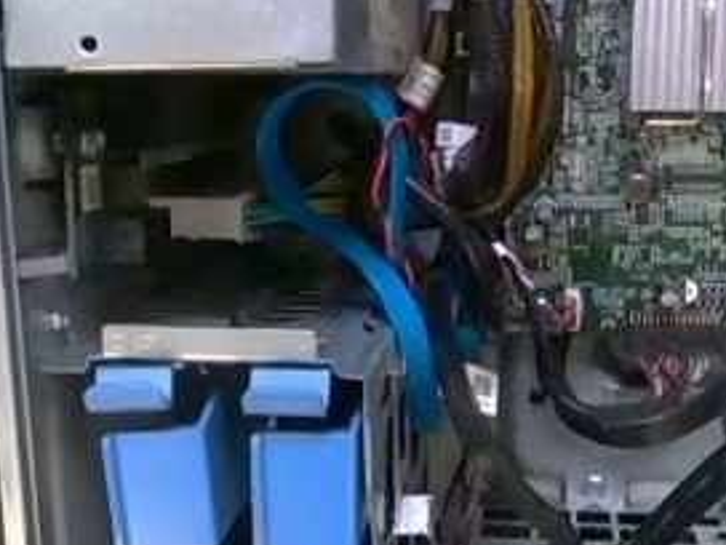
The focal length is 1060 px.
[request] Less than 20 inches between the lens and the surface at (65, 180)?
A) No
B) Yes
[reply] B
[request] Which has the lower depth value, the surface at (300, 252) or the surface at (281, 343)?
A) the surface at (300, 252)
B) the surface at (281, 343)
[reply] B
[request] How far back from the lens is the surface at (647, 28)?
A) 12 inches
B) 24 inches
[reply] A
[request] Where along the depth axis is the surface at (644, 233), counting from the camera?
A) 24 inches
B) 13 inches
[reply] B
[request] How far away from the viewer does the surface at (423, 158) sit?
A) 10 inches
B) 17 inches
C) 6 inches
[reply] A
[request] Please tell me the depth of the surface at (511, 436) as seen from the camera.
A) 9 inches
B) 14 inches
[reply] B
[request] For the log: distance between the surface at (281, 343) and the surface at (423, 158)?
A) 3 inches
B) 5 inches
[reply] A
